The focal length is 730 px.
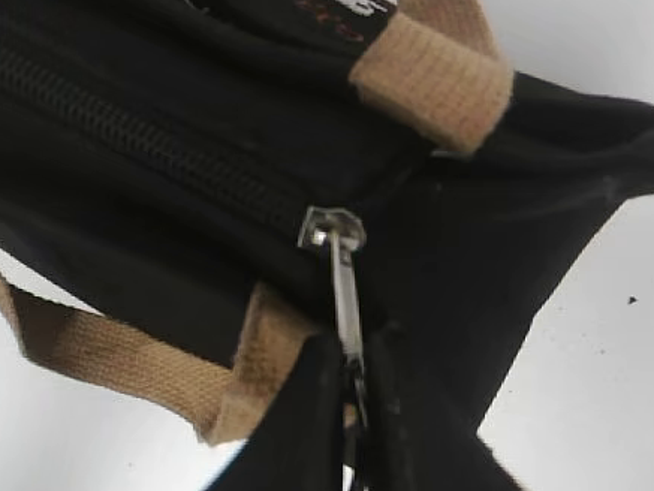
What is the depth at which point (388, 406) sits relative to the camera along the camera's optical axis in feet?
0.307

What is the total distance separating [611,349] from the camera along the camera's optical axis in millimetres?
313

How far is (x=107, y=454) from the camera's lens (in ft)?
1.201

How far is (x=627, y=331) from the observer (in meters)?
0.310

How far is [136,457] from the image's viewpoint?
1.192ft

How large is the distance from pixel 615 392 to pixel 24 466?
28.5cm

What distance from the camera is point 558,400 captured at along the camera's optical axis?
1.052ft

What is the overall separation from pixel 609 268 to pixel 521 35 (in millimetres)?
105

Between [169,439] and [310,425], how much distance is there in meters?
0.288

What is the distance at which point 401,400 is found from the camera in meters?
0.094

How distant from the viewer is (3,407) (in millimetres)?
373

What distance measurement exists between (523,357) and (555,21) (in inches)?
5.62

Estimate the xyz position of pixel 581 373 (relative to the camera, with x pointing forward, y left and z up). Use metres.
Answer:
(0.317, -0.111, -0.056)

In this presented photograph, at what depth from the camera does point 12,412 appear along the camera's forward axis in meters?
0.373

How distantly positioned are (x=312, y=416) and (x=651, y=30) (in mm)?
261

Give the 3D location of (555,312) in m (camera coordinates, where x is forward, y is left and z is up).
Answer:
(0.315, -0.100, -0.029)

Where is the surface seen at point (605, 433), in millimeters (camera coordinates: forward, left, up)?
(319, -122, -83)
